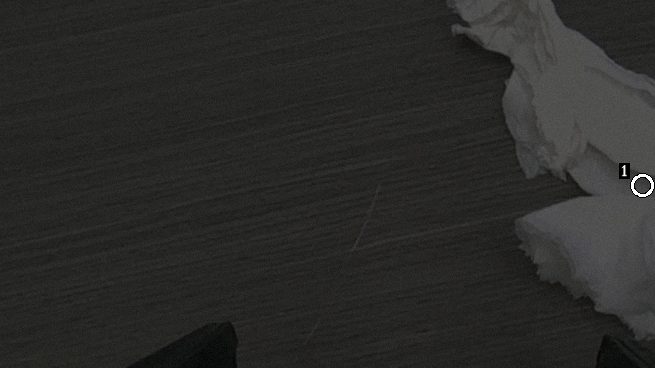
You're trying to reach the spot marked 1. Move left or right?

right

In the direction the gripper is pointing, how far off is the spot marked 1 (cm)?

8

